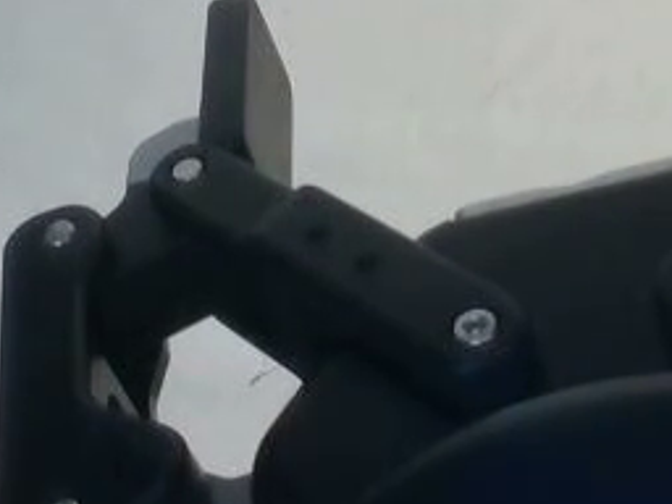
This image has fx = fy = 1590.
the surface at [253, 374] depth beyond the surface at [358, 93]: 10.6cm
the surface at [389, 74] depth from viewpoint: 54.9cm
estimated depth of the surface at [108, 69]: 53.9cm
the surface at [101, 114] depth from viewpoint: 55.3cm
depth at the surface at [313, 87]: 55.1cm
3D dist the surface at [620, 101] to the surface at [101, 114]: 18.4cm
